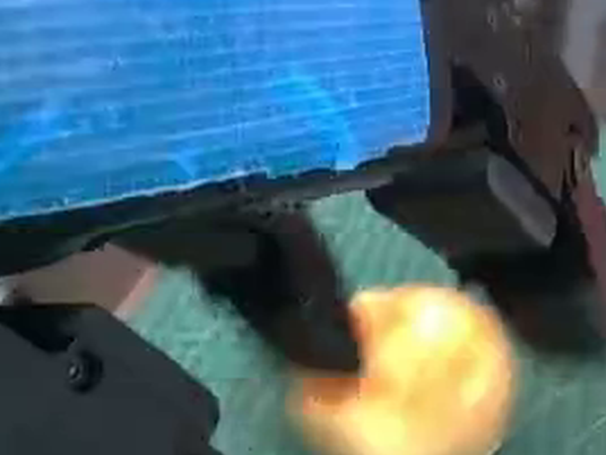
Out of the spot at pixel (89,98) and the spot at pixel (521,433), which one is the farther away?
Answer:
the spot at pixel (521,433)
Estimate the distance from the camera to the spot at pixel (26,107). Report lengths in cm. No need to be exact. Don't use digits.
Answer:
six centimetres
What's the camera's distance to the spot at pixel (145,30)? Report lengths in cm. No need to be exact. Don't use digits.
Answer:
seven centimetres
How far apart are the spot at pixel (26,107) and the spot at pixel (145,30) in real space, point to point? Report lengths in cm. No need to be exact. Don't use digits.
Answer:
one centimetre
